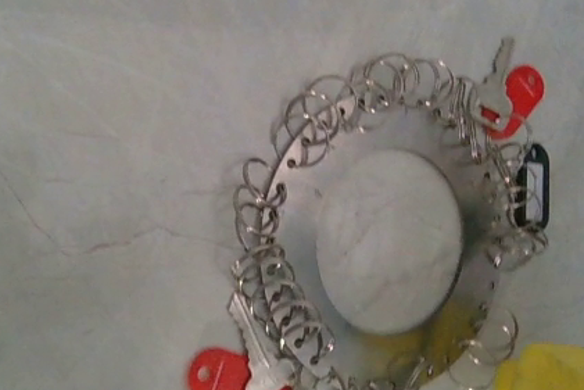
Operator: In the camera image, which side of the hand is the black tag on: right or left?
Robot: right
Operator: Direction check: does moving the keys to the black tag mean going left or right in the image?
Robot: right
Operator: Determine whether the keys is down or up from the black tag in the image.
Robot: down
